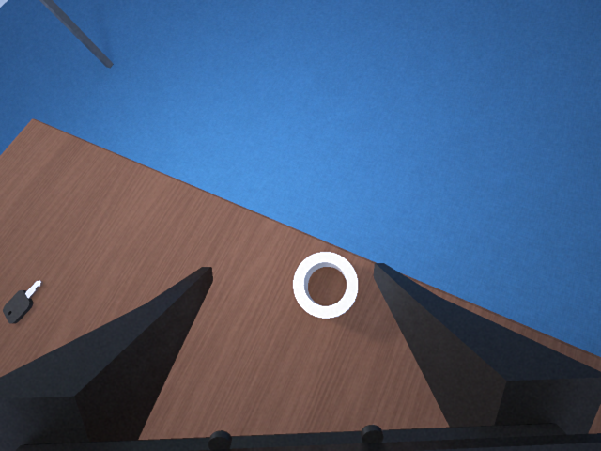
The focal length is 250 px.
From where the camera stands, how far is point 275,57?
5.425 ft

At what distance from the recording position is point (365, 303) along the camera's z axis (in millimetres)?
191

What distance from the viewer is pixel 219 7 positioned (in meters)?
1.979

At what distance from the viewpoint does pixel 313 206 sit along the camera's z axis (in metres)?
1.240

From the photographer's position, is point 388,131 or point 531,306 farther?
point 388,131

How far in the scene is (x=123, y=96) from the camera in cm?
184.0

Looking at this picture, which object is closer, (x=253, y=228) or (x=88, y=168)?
(x=253, y=228)

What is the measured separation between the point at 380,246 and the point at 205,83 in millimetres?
1591

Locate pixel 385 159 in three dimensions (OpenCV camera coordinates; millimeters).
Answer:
(426, -332, 1247)

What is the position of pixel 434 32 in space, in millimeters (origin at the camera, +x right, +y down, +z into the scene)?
(784, -1130, 1458)

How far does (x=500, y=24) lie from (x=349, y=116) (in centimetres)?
97.8

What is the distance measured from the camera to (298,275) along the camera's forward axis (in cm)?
18.9

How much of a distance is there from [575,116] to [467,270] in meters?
0.891

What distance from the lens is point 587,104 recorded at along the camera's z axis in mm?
1138

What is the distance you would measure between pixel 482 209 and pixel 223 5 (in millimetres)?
2365

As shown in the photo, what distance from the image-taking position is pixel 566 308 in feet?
2.969

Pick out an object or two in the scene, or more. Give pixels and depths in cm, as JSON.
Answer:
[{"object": "key", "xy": [20, 303], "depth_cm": 25.1}]

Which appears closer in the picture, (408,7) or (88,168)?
(88,168)
